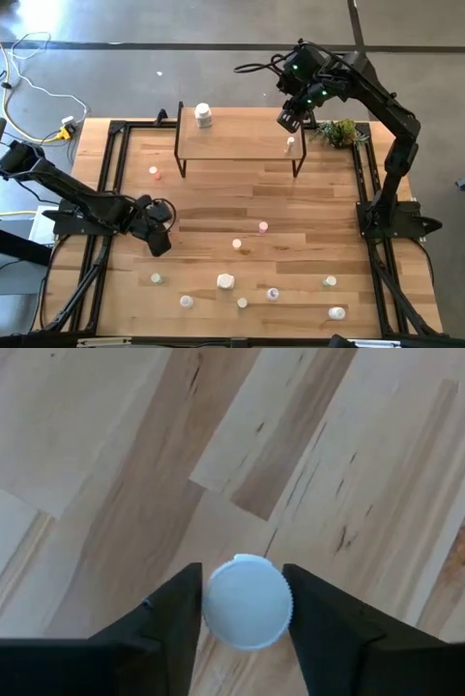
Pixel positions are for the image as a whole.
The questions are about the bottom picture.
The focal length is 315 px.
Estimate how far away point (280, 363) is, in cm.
16.3
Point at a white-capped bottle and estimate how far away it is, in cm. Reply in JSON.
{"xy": [245, 601], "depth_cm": 9.2}
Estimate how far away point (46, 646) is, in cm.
3.4
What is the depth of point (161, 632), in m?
0.061
